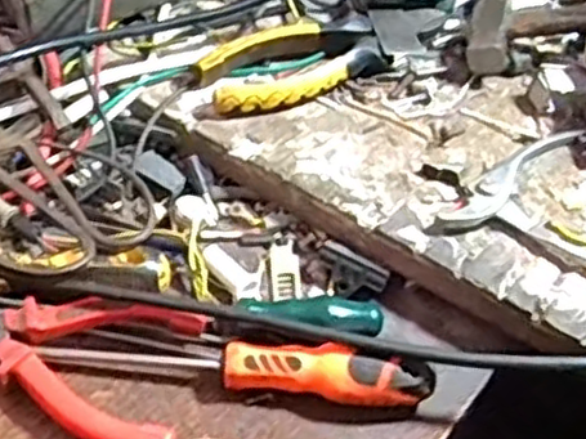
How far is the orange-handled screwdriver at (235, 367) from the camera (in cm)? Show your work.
Opposite edges: (38, 348), (425, 399)
True span across the view: about 17.6 cm
Apparent span = sqrt((425 - 38)^2 + (399 - 348)^2) = 390 px
Focal length: about 910 px
Depth = focal length * true span / apparent span = 910 * 17.6 / 390 = 41.1 cm
